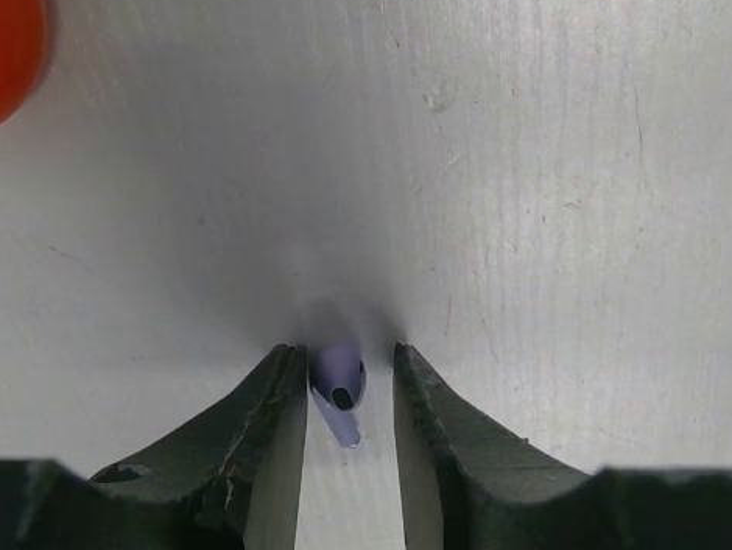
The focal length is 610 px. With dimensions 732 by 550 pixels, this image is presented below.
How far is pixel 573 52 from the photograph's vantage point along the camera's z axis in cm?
11.8

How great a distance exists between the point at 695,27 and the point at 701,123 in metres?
0.02

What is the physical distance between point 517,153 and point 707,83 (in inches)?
1.50

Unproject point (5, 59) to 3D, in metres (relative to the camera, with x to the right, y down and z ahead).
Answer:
(-0.062, -0.037, 0.103)

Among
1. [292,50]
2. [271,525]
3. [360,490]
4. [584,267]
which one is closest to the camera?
[271,525]

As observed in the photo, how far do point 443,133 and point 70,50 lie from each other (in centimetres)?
7.5

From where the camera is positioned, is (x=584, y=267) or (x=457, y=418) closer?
(x=457, y=418)

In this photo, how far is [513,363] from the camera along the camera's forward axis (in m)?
0.15

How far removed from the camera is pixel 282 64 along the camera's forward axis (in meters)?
0.12

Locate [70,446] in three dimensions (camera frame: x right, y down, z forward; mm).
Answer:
(-82, 47, 165)

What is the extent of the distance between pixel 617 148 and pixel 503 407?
0.230ft

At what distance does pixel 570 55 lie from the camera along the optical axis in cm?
11.8

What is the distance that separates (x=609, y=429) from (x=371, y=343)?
2.72 inches

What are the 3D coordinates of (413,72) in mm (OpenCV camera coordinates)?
(9, -39, 119)

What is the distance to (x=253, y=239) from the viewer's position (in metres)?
0.14

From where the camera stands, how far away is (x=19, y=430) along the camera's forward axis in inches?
6.40

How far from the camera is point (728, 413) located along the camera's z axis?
160 mm

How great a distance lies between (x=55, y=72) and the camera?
0.12 meters

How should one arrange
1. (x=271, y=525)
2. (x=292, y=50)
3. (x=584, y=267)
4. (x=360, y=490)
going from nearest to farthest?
(x=271, y=525) → (x=292, y=50) → (x=584, y=267) → (x=360, y=490)

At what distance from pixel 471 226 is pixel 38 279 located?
101 millimetres

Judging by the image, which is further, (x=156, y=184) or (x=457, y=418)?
(x=156, y=184)

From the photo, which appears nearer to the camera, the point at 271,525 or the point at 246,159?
the point at 271,525

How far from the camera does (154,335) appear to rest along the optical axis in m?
0.15
